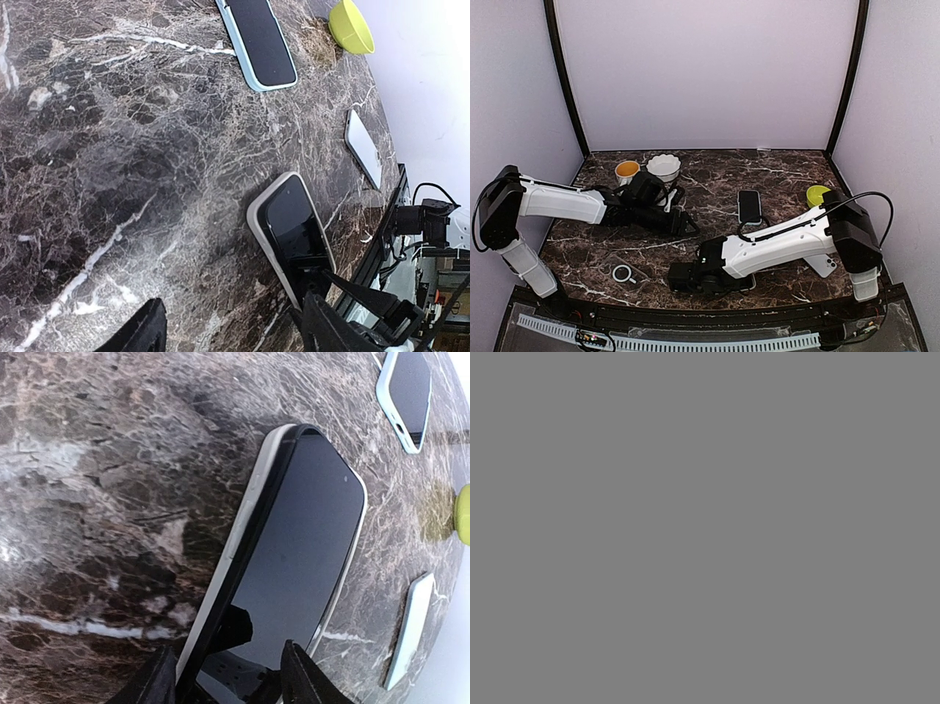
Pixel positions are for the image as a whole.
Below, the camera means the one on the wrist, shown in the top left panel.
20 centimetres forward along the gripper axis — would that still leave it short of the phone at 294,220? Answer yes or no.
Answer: no
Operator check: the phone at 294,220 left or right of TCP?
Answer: right
